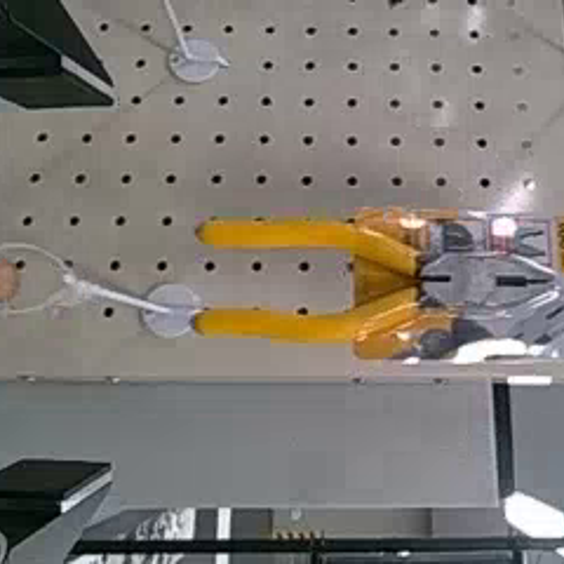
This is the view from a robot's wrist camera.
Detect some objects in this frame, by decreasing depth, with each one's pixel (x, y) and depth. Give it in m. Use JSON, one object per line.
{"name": "metal pegboard hook", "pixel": [196, 62], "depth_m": 0.344}
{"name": "yellow handled pliers", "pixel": [395, 309], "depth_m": 0.220}

